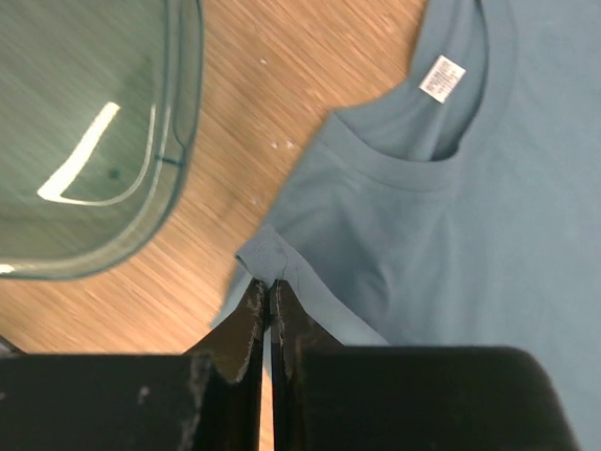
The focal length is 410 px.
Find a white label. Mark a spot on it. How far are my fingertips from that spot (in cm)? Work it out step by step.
Where the fingertips would meet: pixel (270, 291), depth ≈ 14.9 cm
White label: pixel (444, 73), depth ≈ 27.8 cm
Ahead = object depth − fingertip depth = 27.8 − 14.9 = 12.9 cm
Right of the fingertips ≈ 11.6 cm
Down from the fingertips ≈ -13.2 cm
Total distance = √(ahead² + right² + down²) = √(12.9² + 11.6² + (-13.2)²) = 21.8 cm
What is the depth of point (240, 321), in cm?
10.4
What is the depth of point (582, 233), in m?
0.332
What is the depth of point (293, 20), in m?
0.297
